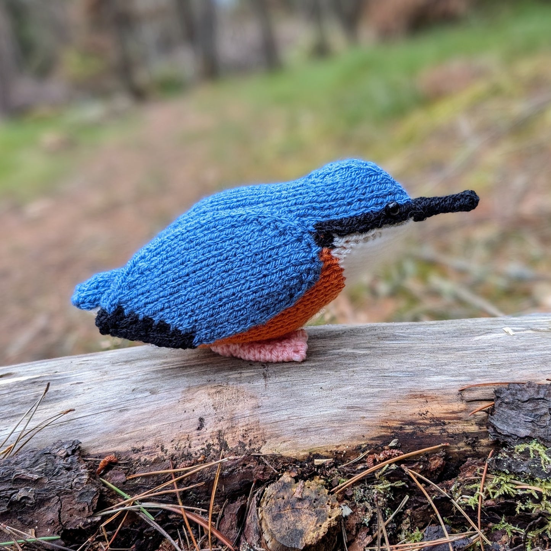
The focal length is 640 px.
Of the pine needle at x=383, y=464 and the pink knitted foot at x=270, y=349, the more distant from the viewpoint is the pink knitted foot.
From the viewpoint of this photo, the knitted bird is 8.9 in away.
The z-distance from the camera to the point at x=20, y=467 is 8.7 in.
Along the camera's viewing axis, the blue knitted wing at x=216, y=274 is 9.0 in out.
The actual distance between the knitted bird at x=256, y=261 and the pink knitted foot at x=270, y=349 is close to 1.7 in.
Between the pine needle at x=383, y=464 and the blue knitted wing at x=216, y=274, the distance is 3.4 in.
